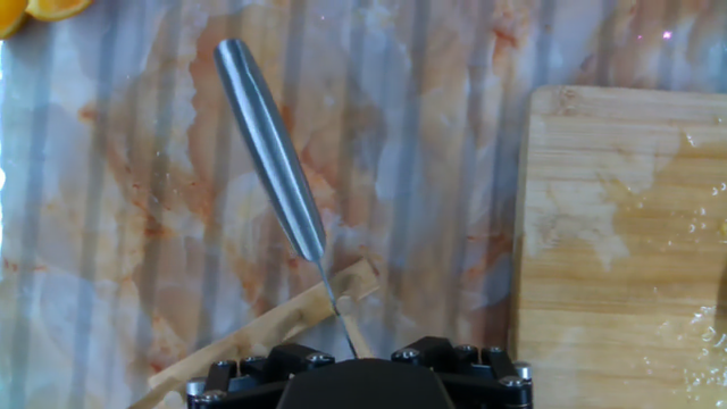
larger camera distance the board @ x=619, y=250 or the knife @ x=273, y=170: the board
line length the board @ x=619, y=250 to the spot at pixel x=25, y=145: 39 cm
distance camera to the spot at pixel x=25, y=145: 34 cm
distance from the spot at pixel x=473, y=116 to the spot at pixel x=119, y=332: 27 cm
